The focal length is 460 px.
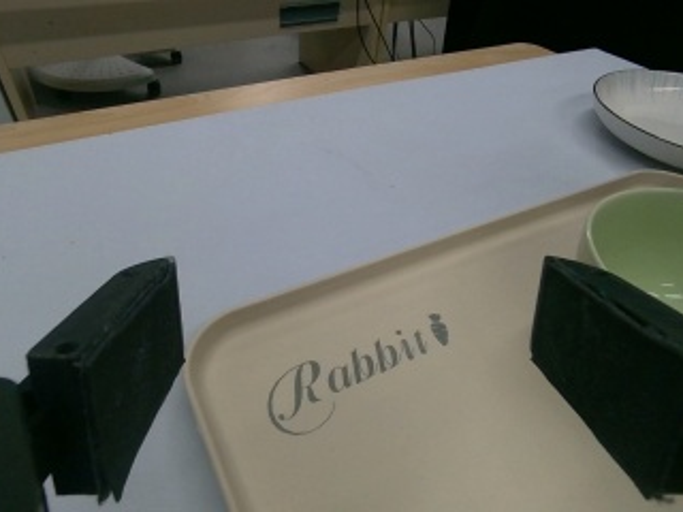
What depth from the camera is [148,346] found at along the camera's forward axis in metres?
0.077

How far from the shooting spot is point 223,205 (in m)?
0.308

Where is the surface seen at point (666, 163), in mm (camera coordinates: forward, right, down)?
(394, 264, -76)

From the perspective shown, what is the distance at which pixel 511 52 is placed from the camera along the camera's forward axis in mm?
630

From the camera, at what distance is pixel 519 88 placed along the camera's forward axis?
0.496m

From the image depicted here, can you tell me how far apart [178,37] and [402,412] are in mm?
1370

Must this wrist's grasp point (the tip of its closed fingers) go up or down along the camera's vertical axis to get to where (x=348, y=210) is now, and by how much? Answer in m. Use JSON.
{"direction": "up", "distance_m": 0.039}

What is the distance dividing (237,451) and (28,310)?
0.138m

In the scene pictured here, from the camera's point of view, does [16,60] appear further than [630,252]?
Yes

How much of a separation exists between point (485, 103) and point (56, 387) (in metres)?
0.468

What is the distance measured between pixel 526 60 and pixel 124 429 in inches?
23.98

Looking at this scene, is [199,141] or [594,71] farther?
[594,71]

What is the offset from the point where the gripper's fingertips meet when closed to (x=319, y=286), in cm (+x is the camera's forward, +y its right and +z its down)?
(13.5, -1.4, 0.9)

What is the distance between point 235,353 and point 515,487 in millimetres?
132

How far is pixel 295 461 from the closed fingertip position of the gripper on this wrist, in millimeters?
106

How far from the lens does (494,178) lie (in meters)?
0.359

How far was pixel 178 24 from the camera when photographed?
1262 millimetres

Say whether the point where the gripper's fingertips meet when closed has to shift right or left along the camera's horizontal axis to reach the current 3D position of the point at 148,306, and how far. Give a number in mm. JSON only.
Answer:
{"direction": "left", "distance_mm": 35}

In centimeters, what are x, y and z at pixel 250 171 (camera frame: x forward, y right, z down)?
(34.1, -6.8, -6.3)

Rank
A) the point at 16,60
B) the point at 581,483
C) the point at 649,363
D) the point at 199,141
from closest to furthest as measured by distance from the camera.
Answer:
the point at 649,363
the point at 581,483
the point at 199,141
the point at 16,60

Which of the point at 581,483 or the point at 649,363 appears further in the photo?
the point at 581,483

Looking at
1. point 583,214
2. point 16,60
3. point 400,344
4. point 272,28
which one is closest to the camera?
point 400,344

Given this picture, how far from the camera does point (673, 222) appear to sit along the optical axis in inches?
9.92

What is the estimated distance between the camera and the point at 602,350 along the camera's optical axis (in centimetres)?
8.4

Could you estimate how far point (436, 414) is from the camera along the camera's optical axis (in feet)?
0.679

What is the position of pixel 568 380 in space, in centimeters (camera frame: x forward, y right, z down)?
(9.4, 4.4, 2.5)

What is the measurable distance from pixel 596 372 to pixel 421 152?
1.026 feet
